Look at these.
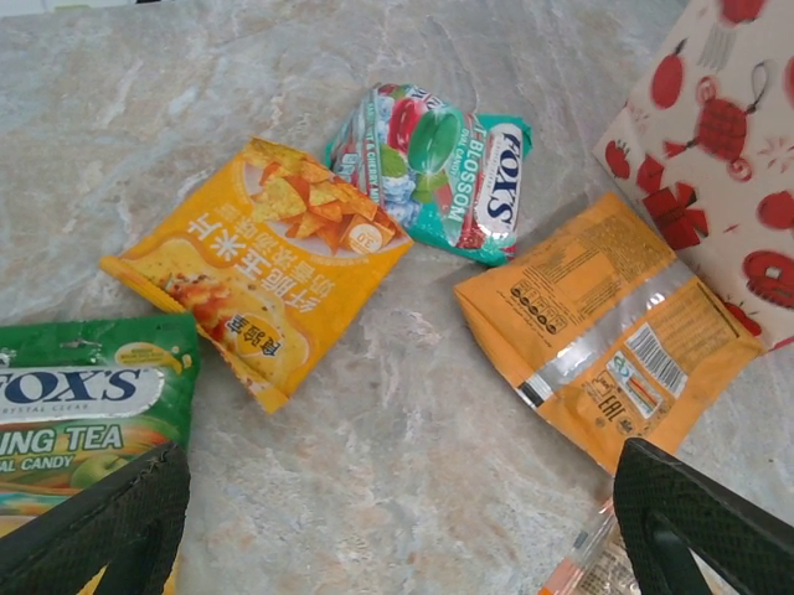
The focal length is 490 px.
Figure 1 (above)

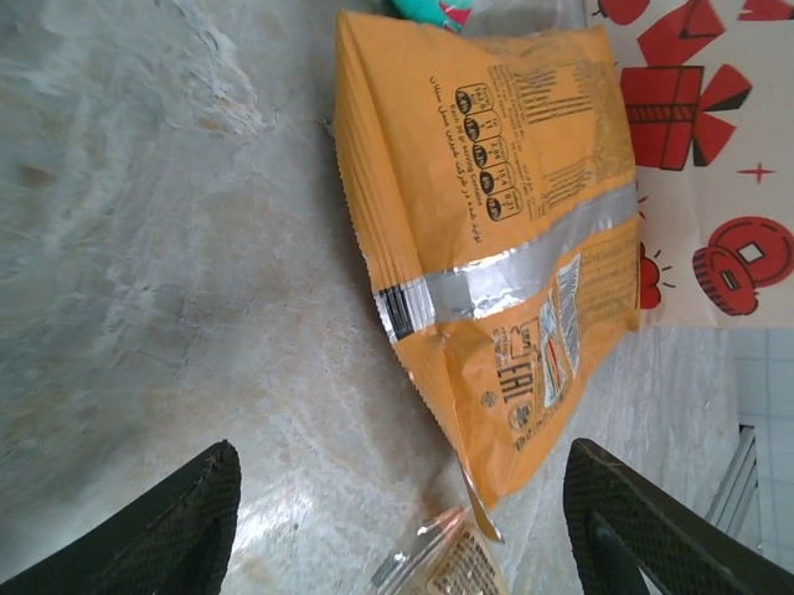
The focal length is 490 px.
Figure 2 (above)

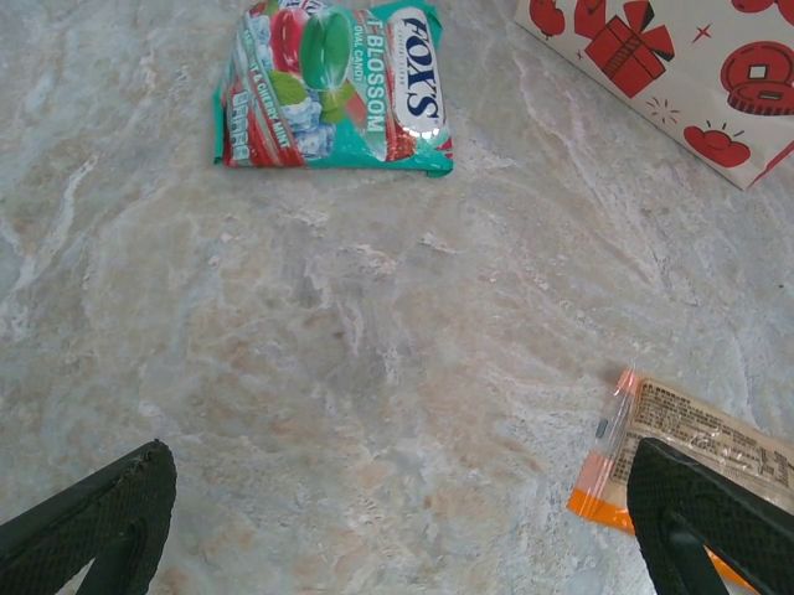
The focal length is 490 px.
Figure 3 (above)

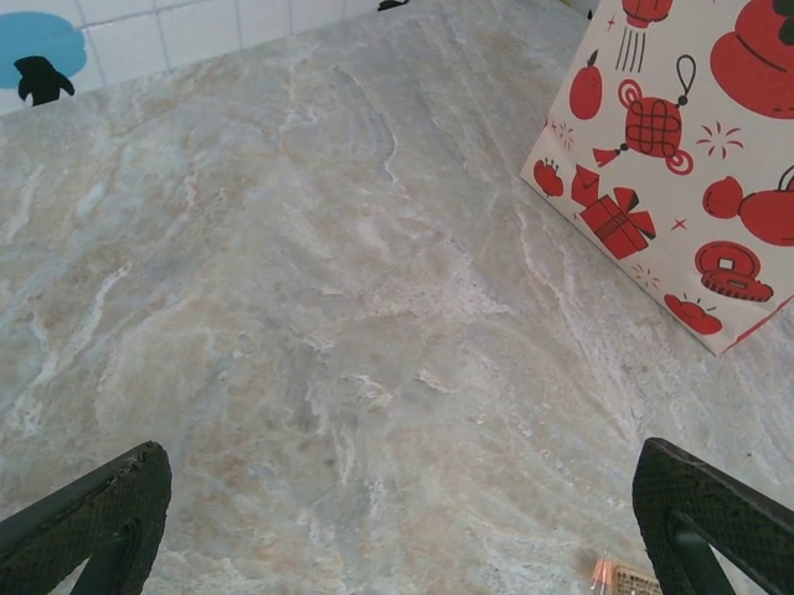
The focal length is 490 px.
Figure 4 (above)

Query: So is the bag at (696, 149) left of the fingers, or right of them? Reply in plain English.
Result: Right!
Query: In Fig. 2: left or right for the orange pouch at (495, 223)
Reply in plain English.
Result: That's right.
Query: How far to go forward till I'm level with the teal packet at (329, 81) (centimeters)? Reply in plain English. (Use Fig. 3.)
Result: Close to 24.7 centimetres.
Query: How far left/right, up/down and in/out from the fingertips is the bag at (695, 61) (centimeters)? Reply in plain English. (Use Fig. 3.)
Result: 17.1 centimetres to the right, 6.8 centimetres up and 24.1 centimetres forward to get there.
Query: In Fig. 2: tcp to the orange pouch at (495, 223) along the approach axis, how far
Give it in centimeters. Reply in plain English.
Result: Roughly 6.6 centimetres ahead of the tips.
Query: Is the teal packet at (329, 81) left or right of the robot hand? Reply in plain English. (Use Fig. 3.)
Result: Hmm, left.
